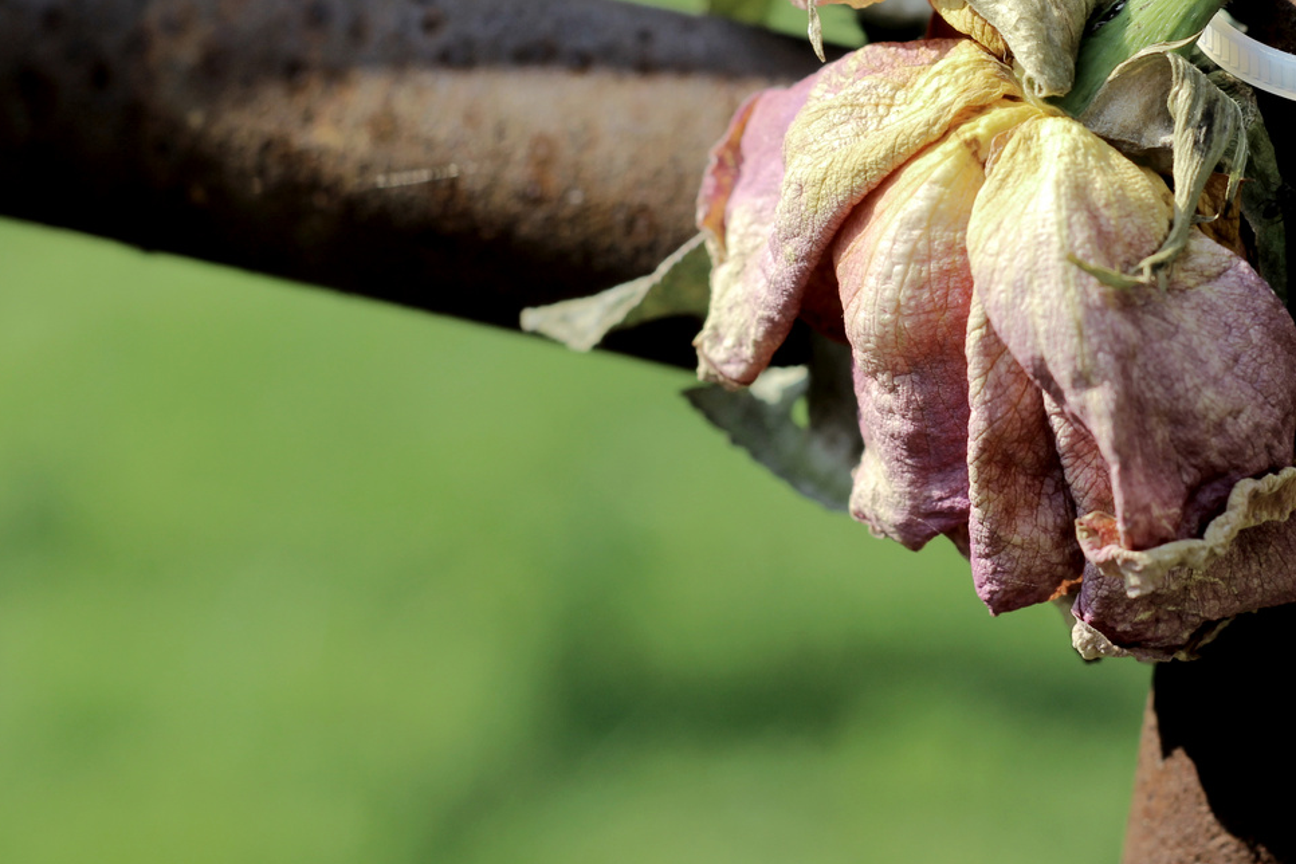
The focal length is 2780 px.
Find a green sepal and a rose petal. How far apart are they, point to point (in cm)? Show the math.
Green sepal: at (1155, 15), depth: about 26.9 cm
Rose petal: at (914, 334), depth: about 25.9 cm
Difference in the image plane: about 3.8 cm
Depth difference = 26.9 - 25.9 = 1.0 cm
Straight-line distance = sqrt(difference in the image plane^2 + depth difference^2) = sqrt(3.8^2 + 1.0^2) = 3.9 cm
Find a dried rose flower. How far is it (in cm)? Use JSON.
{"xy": [1016, 250], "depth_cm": 25.2}
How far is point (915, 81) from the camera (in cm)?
26.9
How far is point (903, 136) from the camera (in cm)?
26.5
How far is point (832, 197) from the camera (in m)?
0.265
